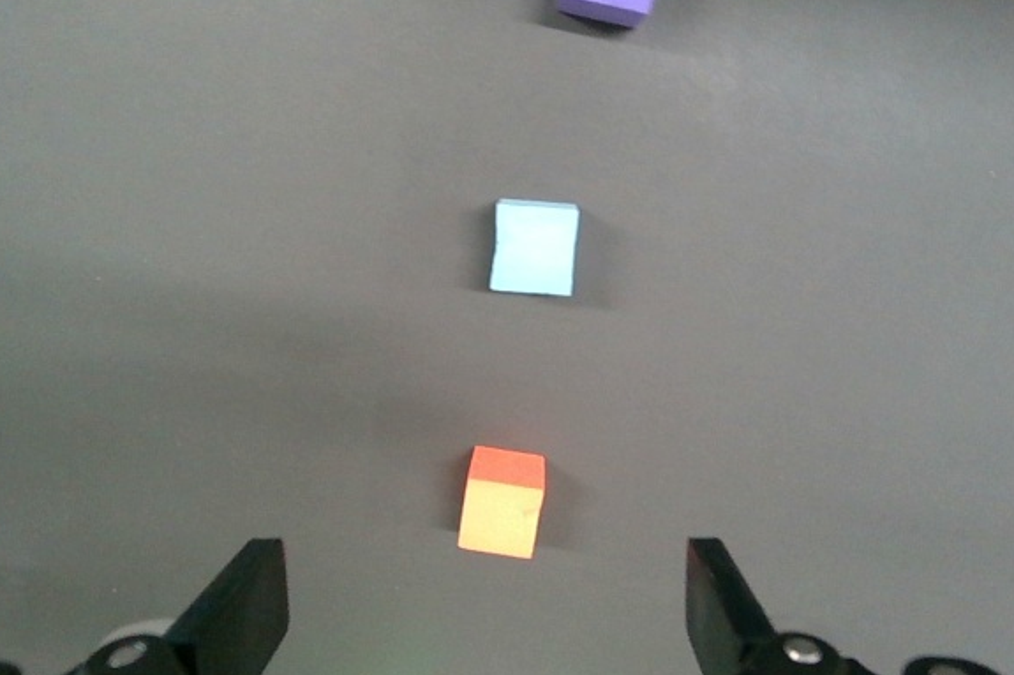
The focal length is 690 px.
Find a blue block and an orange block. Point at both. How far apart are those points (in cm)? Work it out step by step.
Blue block: pixel (535, 252), depth: about 48.8 cm
Orange block: pixel (503, 503), depth: about 53.0 cm
Difference in the image plane: about 19.2 cm
Depth difference = 53.0 - 48.8 = 4.2 cm
Total distance = sqrt(difference in the image plane^2 + depth difference^2) = sqrt(19.2^2 + 4.2^2) = 19.7 cm
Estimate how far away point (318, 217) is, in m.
0.542
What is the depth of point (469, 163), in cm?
53.0
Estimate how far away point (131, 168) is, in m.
0.537
